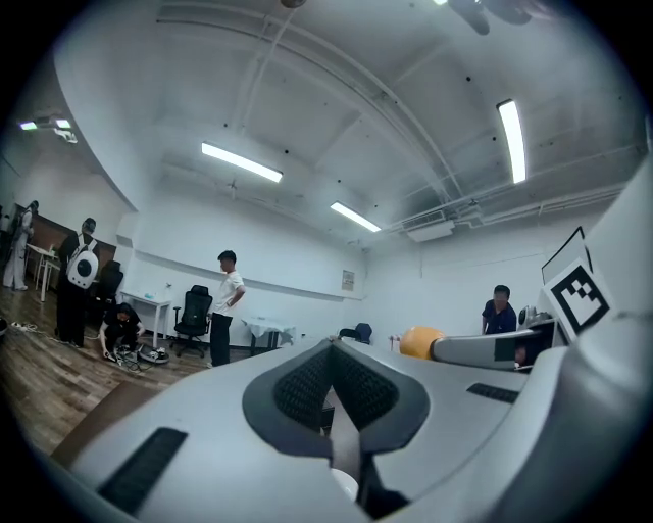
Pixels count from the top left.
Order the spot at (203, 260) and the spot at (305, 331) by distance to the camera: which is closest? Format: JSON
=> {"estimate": "spot at (203, 260)"}
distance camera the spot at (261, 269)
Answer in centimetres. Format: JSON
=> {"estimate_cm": 331}
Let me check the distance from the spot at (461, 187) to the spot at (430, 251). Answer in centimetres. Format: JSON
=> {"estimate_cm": 170}
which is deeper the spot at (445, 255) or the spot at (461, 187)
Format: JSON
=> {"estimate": "spot at (445, 255)"}
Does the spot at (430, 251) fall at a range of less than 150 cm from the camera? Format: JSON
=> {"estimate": false}
